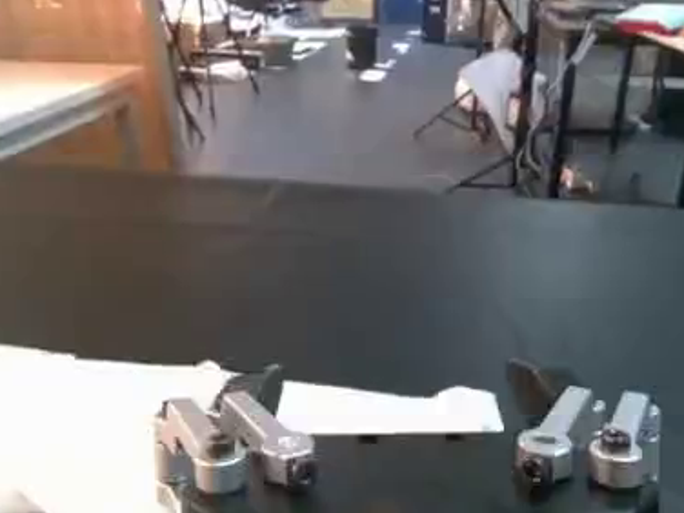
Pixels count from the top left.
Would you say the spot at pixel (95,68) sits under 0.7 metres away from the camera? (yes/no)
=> No
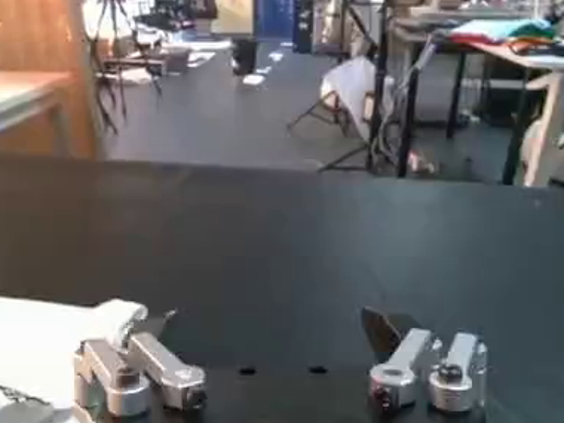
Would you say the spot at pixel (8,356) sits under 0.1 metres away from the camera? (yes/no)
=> No
